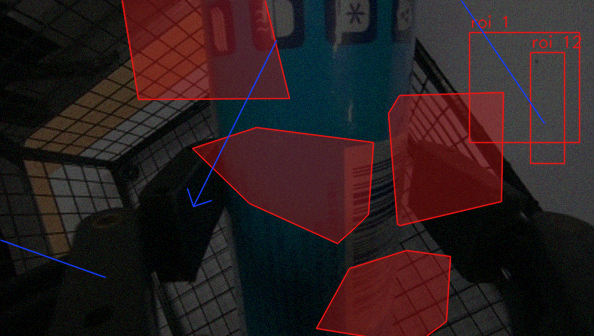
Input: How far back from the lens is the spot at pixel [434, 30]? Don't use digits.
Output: Nineteen centimetres.
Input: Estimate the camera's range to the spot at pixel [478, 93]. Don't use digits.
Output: Eighteen centimetres.
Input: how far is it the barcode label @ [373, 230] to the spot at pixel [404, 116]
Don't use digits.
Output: Three centimetres.
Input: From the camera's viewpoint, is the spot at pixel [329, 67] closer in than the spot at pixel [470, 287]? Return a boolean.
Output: True
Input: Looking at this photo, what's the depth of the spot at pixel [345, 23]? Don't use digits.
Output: Six centimetres.
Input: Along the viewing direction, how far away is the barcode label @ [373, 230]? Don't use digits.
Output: Eight centimetres.
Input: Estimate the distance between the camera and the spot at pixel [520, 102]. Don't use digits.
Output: Eighteen centimetres.
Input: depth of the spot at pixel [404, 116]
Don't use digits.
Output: Eight centimetres.
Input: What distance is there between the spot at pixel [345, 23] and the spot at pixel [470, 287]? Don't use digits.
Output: Seventeen centimetres.
